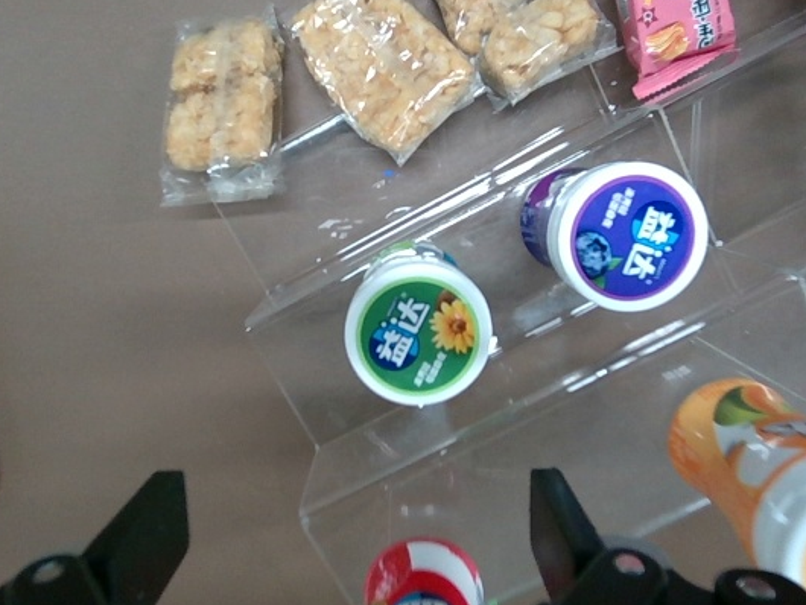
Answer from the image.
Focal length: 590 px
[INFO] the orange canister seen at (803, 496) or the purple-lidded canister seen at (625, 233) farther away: the purple-lidded canister
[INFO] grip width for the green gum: 2.2in
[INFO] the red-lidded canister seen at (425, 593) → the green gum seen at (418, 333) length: 3.9in
